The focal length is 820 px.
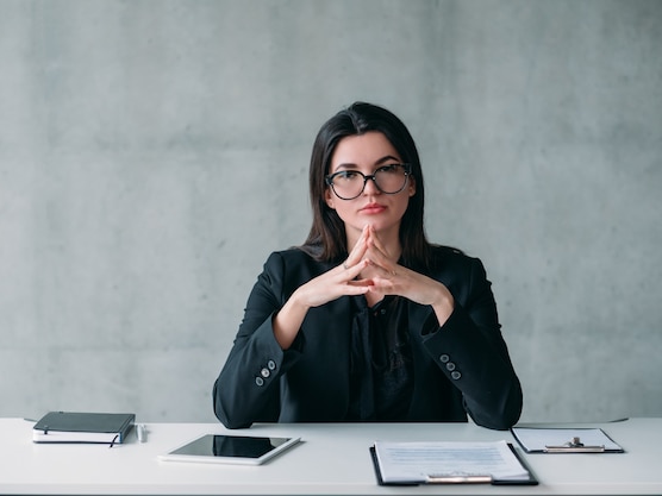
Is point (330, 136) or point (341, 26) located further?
point (341, 26)

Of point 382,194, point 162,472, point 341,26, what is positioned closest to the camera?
point 162,472

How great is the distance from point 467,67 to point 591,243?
3.34 ft

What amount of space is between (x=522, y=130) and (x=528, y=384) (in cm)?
122

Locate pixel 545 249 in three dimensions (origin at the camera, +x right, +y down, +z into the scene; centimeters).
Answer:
(102, 1, 389)

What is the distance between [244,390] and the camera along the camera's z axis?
215 cm

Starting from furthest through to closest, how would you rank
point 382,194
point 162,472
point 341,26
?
point 341,26 > point 382,194 > point 162,472

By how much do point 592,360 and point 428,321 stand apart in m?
2.04

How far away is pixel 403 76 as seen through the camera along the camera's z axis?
12.6 feet

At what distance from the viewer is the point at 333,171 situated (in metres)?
2.40

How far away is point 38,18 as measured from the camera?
3826 mm

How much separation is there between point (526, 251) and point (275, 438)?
7.26 feet

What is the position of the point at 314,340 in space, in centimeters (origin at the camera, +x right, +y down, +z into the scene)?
(-5, 27, 234)

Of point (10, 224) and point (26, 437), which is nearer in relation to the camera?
point (26, 437)

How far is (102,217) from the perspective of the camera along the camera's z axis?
387cm

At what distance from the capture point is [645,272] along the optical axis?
390 centimetres

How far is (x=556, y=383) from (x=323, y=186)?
2031mm

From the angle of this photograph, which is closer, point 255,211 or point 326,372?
point 326,372

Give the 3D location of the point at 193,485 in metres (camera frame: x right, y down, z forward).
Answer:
(-0.28, 0.49, 1.67)

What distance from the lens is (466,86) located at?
3.85m

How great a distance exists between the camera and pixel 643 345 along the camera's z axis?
3.93 m

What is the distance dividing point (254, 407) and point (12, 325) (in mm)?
2202

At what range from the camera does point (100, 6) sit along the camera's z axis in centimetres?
382
